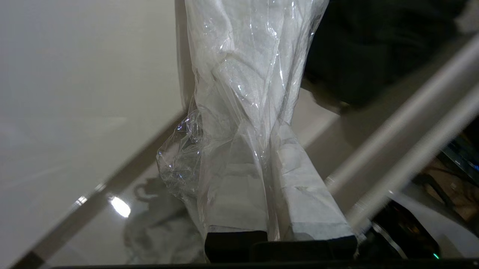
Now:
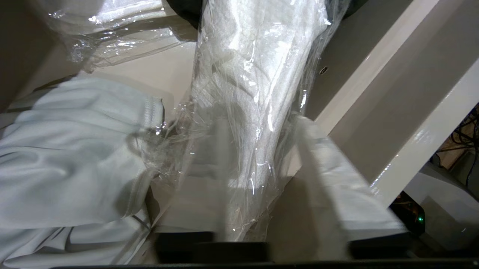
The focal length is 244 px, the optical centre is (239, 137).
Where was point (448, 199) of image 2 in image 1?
[462, 242]
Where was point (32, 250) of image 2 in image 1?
[203, 185]
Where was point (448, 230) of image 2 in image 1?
out of view
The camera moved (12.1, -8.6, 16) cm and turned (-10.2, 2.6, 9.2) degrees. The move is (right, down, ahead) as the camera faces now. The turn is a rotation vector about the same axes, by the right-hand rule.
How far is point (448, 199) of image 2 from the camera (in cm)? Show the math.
In image 1: (462, 242)
Lens distortion: small
Without the rotation = (462, 242) rotated by (10.2, -2.6, -9.2) degrees = (443, 159)
Shift in y = 159 - 199 = -40 px
Pixels from centre = 159 - 137 = 22 px
Depth = (focal length * move down - pixels from centre * move ahead) / shift = (244 * (-8.6) - 22 * 16) / (-40) = (-2098.4 - 352) / (-40) = -2450.4 / (-40) = 61.3 cm
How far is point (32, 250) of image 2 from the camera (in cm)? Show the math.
In image 1: (203, 185)
Lens distortion: small
Without the rotation = (203, 185) rotated by (10.2, -2.6, -9.2) degrees = (197, 147)
Shift in x = 197 - 32 = 165 px
Pixels from centre = 197 - 239 = -42 px
Depth = (focal length * move right - pixels from centre * move ahead) / shift = (244 * 12.1 - (-42) * 16) / 165 = (2952.4 - (-672)) / 165 = 3624.4 / 165 = 22.0 cm
